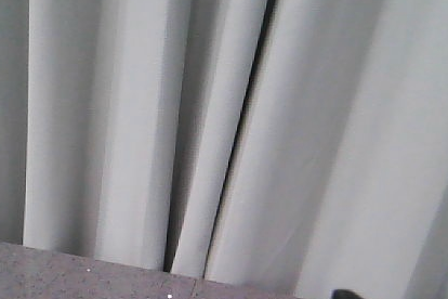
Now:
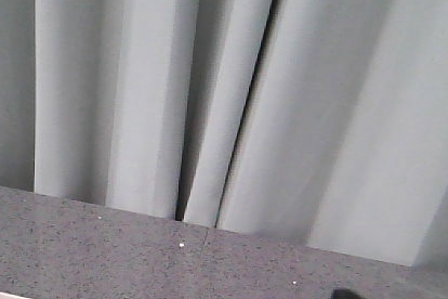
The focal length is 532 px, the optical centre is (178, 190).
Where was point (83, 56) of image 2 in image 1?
[74, 114]
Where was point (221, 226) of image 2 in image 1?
[208, 278]
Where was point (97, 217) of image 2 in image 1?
[86, 269]
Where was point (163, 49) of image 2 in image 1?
[151, 107]
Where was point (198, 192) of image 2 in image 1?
[185, 244]
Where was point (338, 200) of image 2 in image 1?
[322, 251]
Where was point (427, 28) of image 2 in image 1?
[398, 88]
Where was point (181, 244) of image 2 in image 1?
[169, 295]
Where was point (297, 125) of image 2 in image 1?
[279, 178]
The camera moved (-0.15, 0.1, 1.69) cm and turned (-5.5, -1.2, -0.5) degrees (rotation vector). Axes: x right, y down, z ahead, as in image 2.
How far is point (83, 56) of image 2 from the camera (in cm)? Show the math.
Same point in image 1: (74, 114)
Lens distortion: small
Corrected for the turn = (74, 114) rotated by (5.5, 1.2, 0.5) degrees = (85, 61)
Parallax in y = 61 - 56 = 5 px, too small to triangulate
Depth by eye ≈ 61.7 cm
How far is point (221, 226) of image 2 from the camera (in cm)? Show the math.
Same point in image 1: (208, 278)
Lens distortion: small
Corrected for the turn = (208, 278) rotated by (5.5, 1.2, 0.5) degrees = (218, 227)
Parallax in x = 218 - 221 = -3 px, too small to triangulate
Depth by eye ≈ 66.2 cm
